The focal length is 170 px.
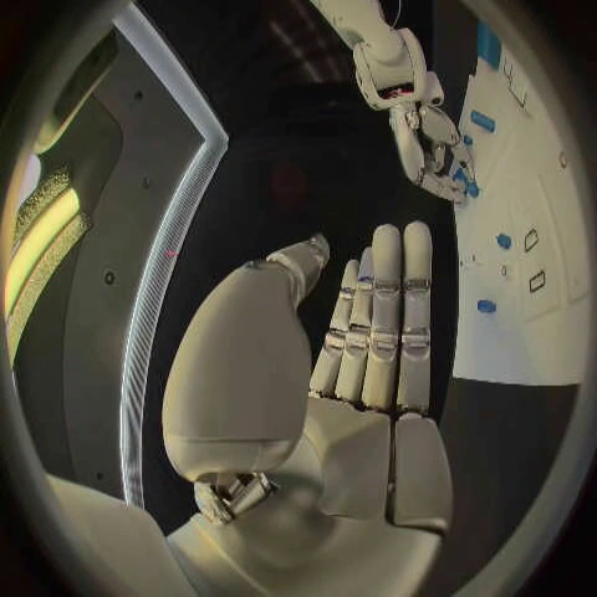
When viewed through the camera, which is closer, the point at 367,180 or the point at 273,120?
the point at 367,180

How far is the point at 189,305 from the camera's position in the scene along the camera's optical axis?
0.924 m

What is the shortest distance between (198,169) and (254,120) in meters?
0.682

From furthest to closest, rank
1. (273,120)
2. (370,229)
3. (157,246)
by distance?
(273,120), (157,246), (370,229)

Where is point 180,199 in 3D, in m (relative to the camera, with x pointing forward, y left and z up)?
(1.098, 1.016, 0.664)

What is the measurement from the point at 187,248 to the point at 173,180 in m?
0.503

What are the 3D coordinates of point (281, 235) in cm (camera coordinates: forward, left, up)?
(84.4, 10.5, 26.1)

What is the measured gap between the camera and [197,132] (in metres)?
1.143

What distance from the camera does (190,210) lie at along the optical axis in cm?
117.2

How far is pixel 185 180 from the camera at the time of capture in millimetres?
1133

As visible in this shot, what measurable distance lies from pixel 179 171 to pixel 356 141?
1.413m

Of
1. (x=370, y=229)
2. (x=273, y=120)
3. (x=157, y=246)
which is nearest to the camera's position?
(x=370, y=229)

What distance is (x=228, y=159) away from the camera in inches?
50.77

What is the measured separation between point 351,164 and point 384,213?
1.128 feet

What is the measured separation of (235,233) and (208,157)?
39.38 inches

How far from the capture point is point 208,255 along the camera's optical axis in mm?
992

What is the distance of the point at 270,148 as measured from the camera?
1099mm

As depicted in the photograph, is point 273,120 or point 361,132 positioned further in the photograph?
point 273,120

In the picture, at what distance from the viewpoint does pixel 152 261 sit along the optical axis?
89.9 centimetres

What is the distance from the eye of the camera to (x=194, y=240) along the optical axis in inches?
43.20

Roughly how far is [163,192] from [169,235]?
0.304 metres

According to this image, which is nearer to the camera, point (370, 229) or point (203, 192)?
point (370, 229)

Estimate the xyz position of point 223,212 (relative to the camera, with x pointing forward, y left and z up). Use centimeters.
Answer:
(106.8, 56.6, 49.7)
